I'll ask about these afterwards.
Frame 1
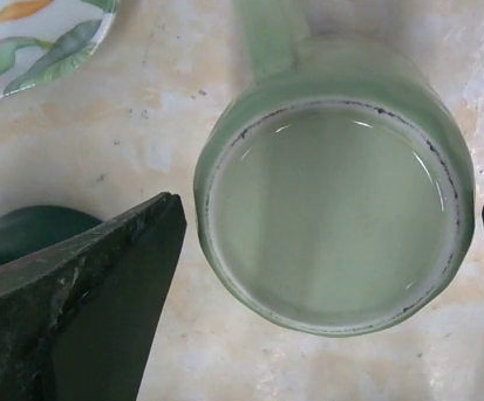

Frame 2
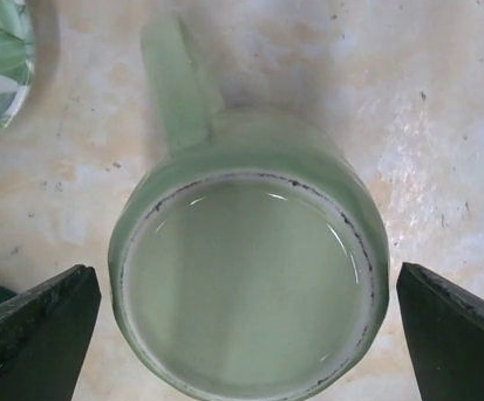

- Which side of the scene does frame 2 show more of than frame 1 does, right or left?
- Right
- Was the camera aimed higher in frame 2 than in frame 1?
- Yes
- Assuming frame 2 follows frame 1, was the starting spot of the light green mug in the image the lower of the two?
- No
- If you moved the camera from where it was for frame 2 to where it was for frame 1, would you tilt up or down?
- Down
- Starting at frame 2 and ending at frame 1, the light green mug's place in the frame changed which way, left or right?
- Right
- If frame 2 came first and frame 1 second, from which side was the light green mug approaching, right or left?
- Left
